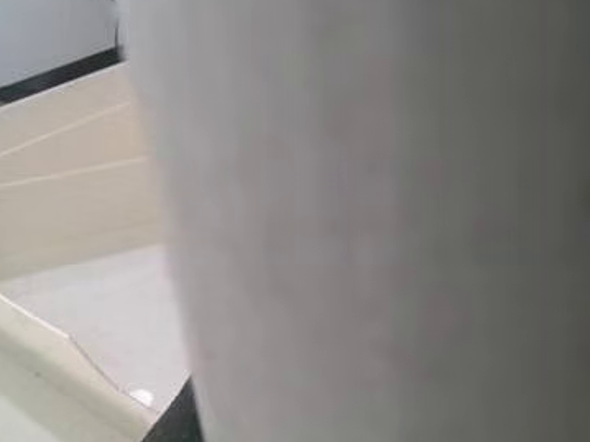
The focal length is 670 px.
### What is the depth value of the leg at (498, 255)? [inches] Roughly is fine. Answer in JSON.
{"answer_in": 2}

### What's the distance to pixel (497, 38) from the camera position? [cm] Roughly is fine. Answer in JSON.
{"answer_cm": 4}

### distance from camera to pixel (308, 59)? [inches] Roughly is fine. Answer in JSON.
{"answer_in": 2}

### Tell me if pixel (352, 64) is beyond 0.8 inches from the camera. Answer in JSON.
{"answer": true}

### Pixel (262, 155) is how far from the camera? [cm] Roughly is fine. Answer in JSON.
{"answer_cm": 5}

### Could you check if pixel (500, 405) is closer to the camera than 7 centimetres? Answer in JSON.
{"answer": true}

